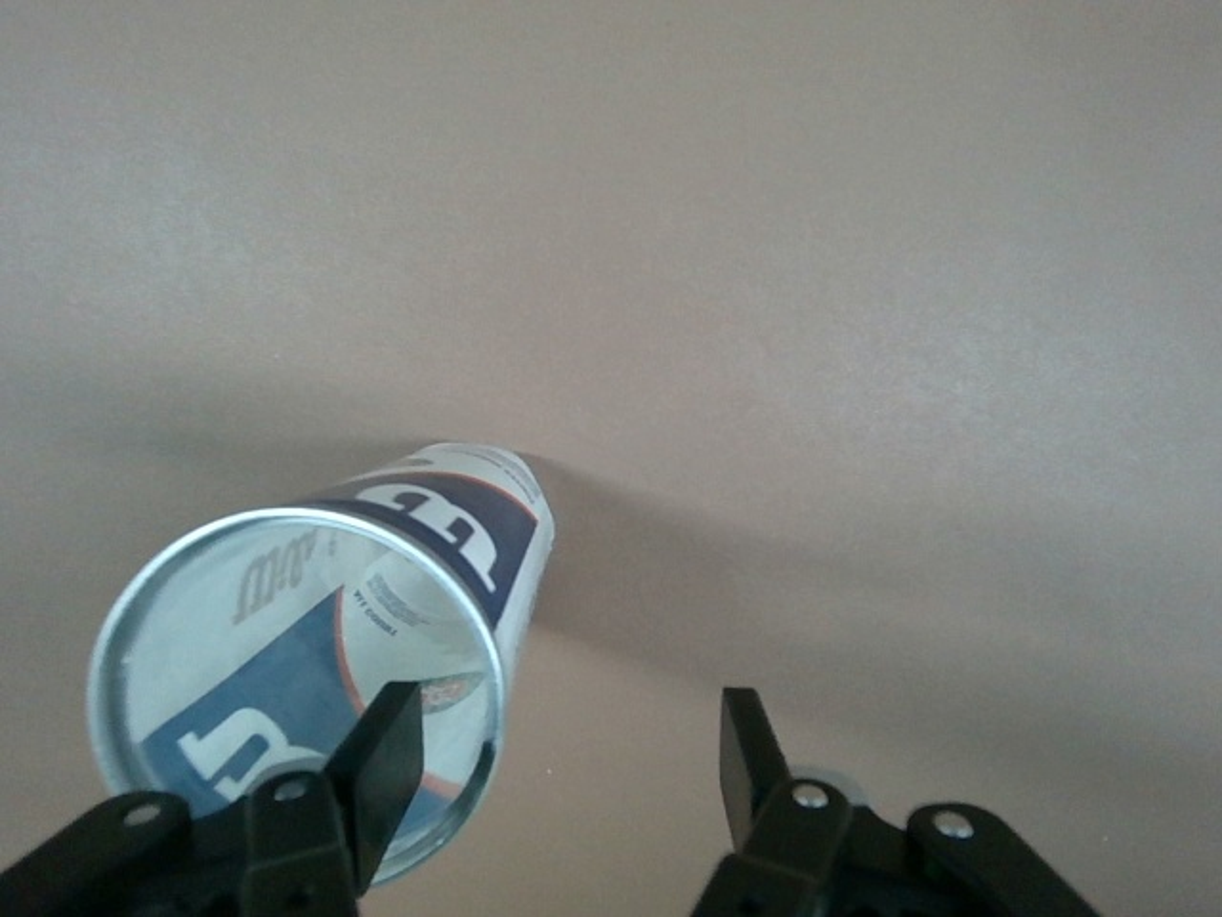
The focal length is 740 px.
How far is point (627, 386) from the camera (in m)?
0.34
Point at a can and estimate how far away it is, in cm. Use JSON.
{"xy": [243, 650], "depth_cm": 17.5}
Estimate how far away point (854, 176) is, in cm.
32.8
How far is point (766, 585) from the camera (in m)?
0.35
